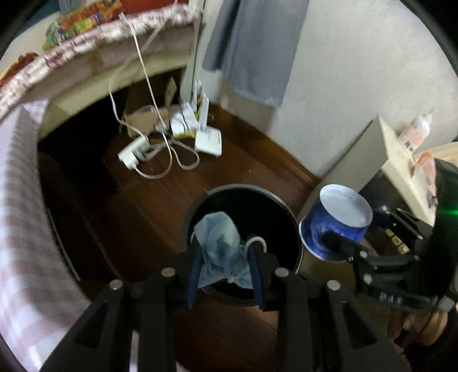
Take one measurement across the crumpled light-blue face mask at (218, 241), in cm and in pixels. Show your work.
True span ≈ 4.7 cm
Edge pixels: (214, 212), (223, 279)
Apparent span = sqrt((223 - 214)^2 + (279 - 212)^2) = 68 px
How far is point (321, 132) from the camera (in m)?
0.545
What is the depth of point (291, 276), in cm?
7.2
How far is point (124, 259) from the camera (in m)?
0.460
